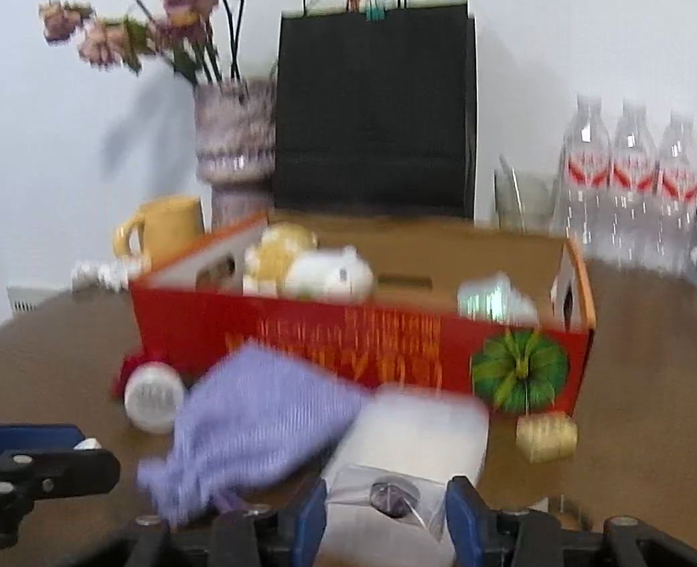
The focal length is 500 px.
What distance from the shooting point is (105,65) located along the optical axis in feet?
1.888

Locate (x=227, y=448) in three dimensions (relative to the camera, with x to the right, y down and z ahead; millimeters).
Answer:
(-62, 81, 237)

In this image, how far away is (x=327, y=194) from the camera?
0.649 metres

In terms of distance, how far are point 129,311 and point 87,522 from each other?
0.312 m

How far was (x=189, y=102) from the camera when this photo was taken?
816 mm

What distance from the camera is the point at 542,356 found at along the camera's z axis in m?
0.268

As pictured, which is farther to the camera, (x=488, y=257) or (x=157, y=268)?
(x=488, y=257)

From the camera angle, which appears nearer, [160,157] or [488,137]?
[488,137]

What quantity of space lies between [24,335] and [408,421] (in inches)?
17.88

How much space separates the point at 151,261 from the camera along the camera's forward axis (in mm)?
659

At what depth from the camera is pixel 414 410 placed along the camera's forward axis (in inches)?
9.52

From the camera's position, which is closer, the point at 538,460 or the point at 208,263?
the point at 538,460

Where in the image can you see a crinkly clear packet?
[386, 498]

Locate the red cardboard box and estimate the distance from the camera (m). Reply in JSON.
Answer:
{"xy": [386, 334], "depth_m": 0.298}

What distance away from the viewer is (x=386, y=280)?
0.533 m

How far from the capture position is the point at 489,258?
487mm

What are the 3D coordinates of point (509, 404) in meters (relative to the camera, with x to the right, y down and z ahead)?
(0.098, 0.072, 0.287)

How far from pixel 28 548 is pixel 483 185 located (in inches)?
26.25

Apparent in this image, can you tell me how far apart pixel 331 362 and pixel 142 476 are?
14.1 cm
